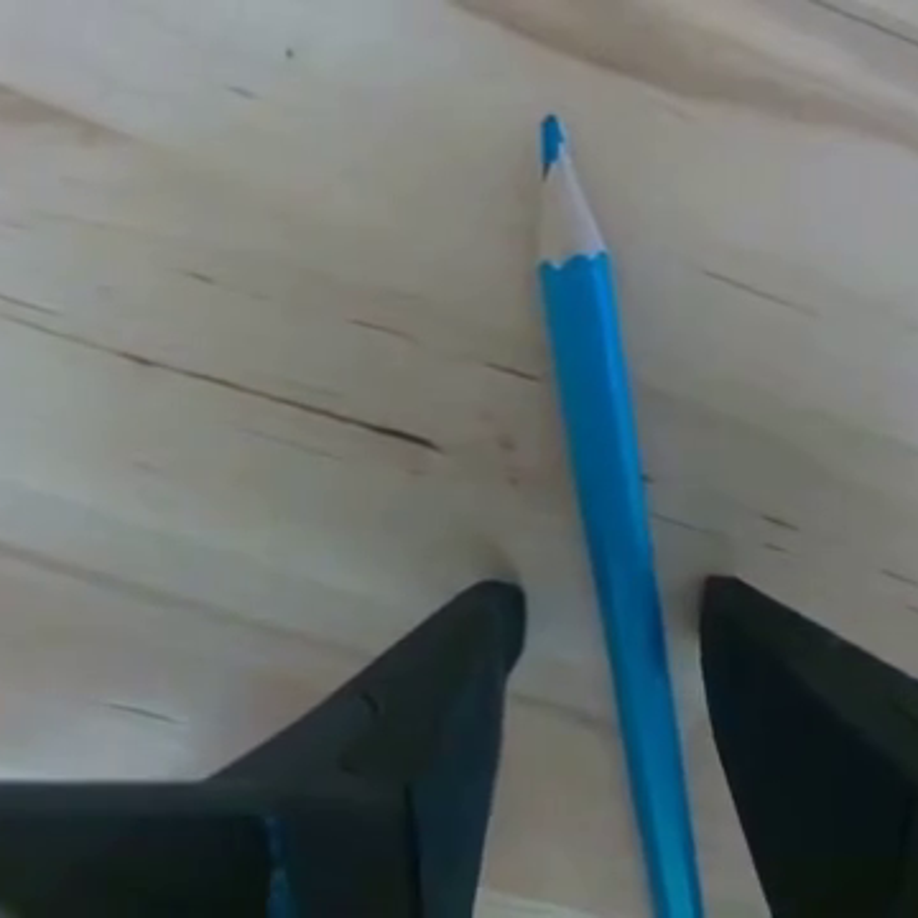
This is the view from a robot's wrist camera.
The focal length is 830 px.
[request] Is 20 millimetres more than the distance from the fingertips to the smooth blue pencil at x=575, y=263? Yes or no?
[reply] No
